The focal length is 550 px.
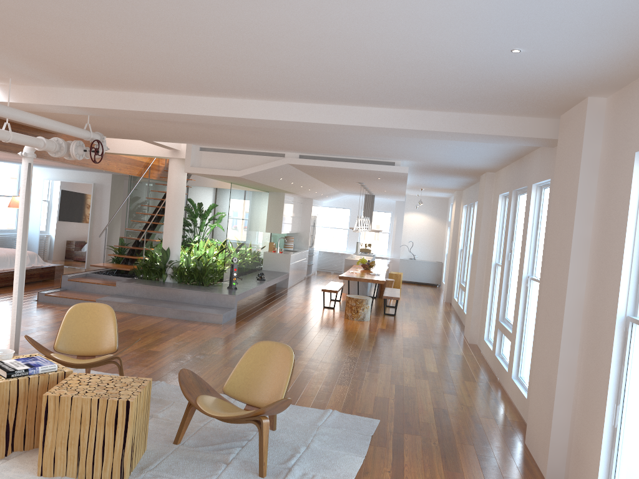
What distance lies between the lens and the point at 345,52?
3.44 metres

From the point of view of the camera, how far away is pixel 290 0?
269 centimetres

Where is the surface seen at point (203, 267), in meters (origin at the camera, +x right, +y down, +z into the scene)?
(-2.04, 0.50, 9.76)

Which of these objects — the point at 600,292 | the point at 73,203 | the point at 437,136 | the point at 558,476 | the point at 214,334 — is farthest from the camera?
the point at 73,203

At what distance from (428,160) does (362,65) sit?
4335 mm

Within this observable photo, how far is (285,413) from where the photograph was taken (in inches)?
193

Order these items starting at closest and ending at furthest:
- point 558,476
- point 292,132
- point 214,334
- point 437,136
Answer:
point 558,476 < point 437,136 < point 292,132 < point 214,334

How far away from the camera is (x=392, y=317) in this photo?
10.5m

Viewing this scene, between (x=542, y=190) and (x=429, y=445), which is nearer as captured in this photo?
(x=429, y=445)

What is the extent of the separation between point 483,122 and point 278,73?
75.4 inches

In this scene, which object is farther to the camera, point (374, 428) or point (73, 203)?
point (73, 203)

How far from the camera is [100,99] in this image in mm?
5383

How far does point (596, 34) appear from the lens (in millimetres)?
2755

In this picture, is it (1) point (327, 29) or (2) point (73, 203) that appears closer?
(1) point (327, 29)

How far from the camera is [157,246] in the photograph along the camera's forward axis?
10219 millimetres

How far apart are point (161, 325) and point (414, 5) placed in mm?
6448

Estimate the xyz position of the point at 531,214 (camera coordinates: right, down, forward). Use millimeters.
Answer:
(2291, -267, 5985)

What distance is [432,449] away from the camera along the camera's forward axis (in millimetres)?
4427

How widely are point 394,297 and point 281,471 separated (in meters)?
6.98

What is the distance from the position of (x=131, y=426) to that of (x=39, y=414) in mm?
795

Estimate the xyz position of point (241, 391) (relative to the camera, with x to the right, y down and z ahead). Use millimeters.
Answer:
(-607, 1177, 4288)

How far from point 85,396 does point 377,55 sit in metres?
2.80

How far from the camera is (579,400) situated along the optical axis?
388 centimetres
